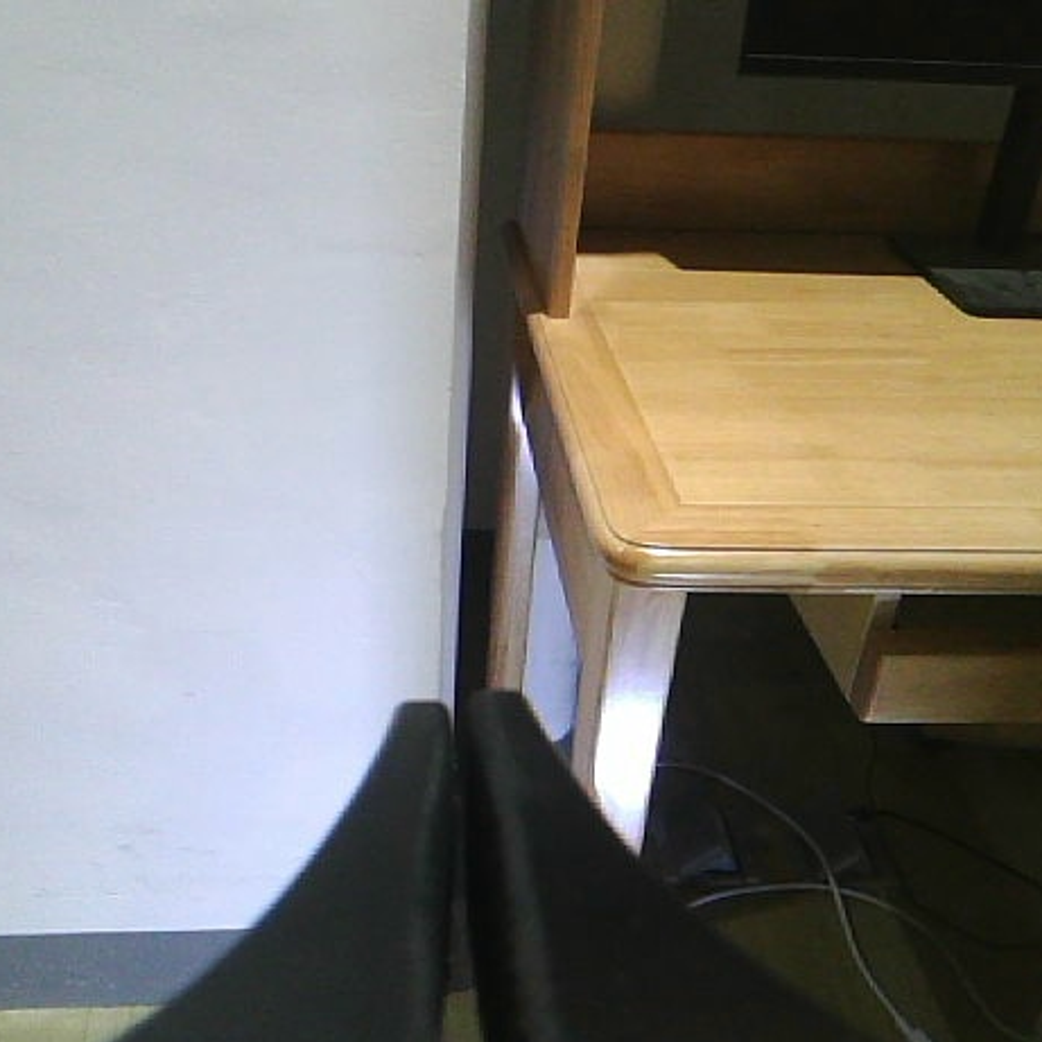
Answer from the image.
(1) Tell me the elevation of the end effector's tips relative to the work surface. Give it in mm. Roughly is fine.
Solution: about 204 millimetres
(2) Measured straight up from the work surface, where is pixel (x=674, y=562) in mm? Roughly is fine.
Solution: about 0 millimetres
